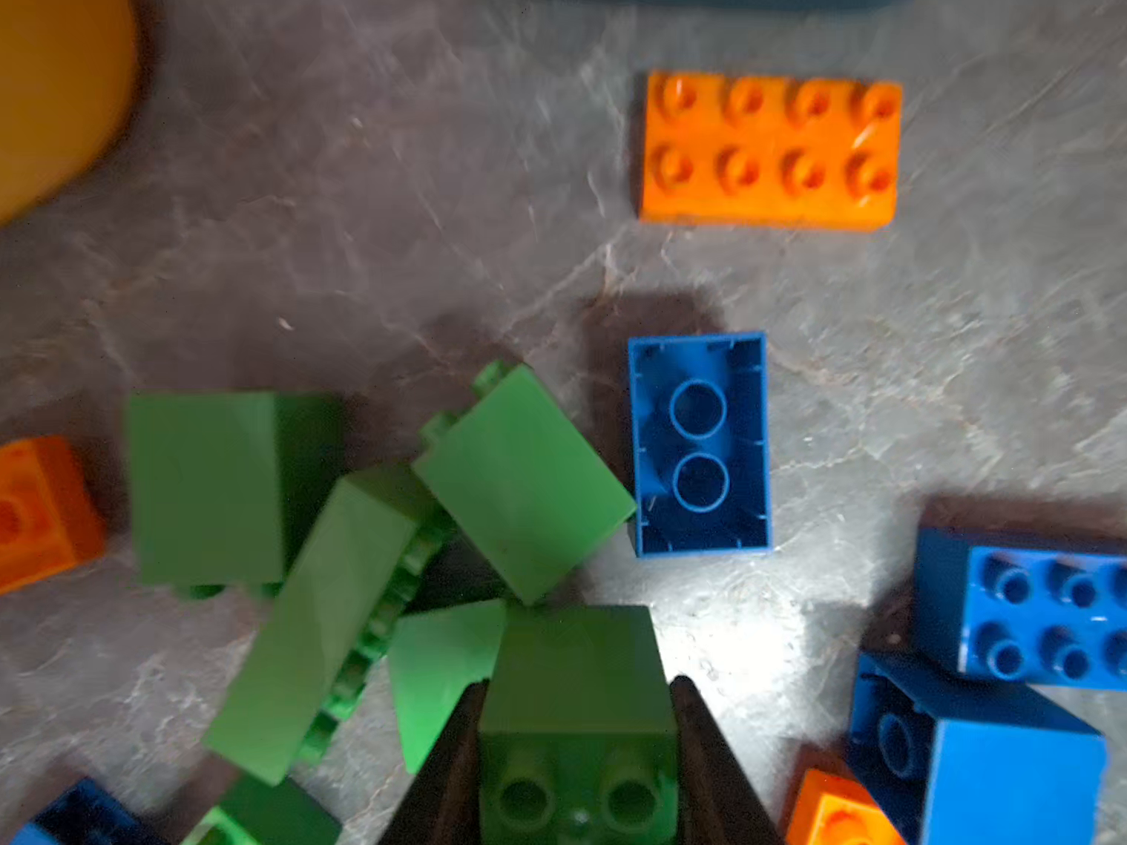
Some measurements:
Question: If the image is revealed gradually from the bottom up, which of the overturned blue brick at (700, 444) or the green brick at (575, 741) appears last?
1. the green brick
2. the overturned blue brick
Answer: 2

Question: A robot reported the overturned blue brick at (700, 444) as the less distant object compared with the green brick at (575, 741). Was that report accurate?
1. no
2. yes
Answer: 1

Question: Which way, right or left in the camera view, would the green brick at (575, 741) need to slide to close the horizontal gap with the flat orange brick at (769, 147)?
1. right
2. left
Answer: 1

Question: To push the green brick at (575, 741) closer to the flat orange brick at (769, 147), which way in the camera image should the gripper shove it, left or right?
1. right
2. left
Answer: 1

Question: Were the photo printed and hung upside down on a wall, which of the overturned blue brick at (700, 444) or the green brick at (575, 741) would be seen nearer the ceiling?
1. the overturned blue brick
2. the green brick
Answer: 2

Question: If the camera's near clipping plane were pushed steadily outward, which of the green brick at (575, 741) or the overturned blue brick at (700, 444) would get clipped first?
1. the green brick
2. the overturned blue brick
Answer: 1

